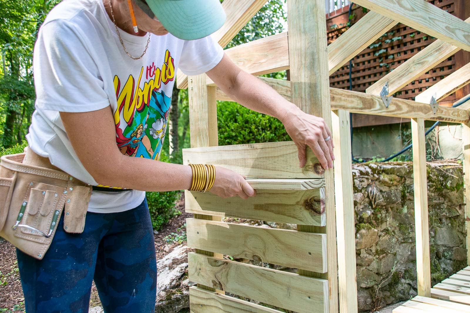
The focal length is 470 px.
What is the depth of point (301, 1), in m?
0.942
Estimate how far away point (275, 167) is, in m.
0.962
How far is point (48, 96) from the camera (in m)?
0.728
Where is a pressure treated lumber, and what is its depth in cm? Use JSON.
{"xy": [421, 205], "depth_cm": 169.5}
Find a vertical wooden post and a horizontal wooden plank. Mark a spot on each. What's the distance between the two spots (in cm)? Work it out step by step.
Vertical wooden post: pixel (203, 130), depth ~ 120.6 cm
Horizontal wooden plank: pixel (257, 159), depth ~ 99.6 cm
Offset across the image ~ 15.0 cm
Depth offset = 120.6 - 99.6 = 21.0 cm
Distance = sqrt(offset across the image**2 + depth offset**2) = sqrt(15.0**2 + 21.0**2) = 25.8 cm
